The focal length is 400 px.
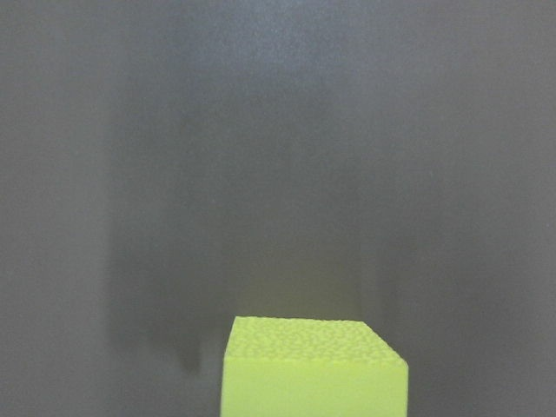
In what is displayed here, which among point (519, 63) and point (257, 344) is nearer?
point (257, 344)

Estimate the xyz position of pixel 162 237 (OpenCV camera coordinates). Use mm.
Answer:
(-55, 15, 191)

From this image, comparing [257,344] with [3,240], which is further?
[3,240]

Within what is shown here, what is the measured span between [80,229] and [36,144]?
0.151 feet

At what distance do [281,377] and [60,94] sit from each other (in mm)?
165

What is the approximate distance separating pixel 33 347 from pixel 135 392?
5.2 centimetres

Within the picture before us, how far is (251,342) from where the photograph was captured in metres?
0.144

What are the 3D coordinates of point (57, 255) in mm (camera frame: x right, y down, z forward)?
(-104, 23, 188)

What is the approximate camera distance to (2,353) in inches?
7.29

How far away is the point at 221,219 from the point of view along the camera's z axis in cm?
19.2

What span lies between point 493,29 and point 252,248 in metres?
0.165

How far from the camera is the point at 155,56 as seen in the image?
0.195 metres

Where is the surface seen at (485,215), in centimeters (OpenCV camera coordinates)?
(10.3, 0.4, 19.9)

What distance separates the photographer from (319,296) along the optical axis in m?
0.193

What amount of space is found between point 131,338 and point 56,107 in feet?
0.380

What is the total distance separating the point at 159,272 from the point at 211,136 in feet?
0.228

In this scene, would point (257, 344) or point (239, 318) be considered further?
point (239, 318)

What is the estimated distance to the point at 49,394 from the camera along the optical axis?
0.607ft

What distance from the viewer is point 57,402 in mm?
185

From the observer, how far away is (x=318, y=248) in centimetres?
19.4

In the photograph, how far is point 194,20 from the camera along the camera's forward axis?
7.75 inches
